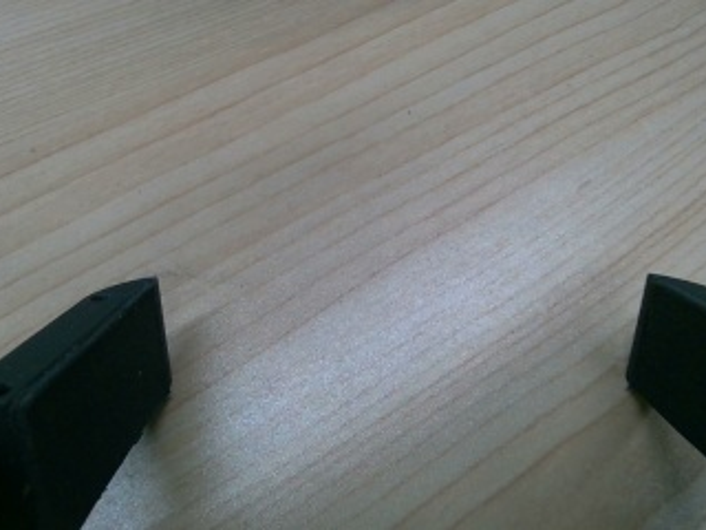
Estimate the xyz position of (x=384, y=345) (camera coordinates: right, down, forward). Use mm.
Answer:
(8, 20, 118)

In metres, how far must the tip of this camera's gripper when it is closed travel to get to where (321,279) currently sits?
0.020

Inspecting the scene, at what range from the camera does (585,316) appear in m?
0.122

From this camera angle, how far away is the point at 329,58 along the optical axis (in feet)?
0.530

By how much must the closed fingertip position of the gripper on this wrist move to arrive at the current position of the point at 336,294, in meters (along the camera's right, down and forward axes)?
(-0.012, 0.000, 0.010)

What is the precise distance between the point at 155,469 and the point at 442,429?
6.4 cm

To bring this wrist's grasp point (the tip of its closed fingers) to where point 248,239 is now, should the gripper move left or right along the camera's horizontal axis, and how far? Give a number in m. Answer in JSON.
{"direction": "left", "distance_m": 0.037}

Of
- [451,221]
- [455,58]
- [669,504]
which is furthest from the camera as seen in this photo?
[455,58]

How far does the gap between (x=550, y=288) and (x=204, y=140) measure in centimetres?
10.8

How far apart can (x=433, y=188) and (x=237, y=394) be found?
0.253 feet

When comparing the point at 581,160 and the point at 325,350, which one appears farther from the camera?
the point at 581,160

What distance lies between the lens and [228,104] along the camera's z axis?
0.152 m

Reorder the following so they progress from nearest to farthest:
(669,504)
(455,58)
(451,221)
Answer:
(669,504) < (451,221) < (455,58)

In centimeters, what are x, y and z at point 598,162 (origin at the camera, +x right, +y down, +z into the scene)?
(7.3, -3.1, 14.4)

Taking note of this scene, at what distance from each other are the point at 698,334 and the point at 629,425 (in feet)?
0.137

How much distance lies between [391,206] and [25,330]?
100 millimetres

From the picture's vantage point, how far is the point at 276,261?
127 millimetres

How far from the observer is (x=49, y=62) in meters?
0.160

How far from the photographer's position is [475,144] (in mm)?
146

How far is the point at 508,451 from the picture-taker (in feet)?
0.353

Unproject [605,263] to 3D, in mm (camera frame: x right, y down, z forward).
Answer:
(68, 0, 129)

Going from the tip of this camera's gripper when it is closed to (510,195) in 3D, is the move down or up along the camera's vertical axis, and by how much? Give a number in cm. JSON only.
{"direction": "up", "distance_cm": 2.8}

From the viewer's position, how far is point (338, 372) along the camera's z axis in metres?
0.114

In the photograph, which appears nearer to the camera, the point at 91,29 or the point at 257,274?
the point at 257,274

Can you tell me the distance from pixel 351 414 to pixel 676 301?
2.69 inches

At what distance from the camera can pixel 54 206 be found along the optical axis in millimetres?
134

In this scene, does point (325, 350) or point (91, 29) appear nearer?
point (325, 350)
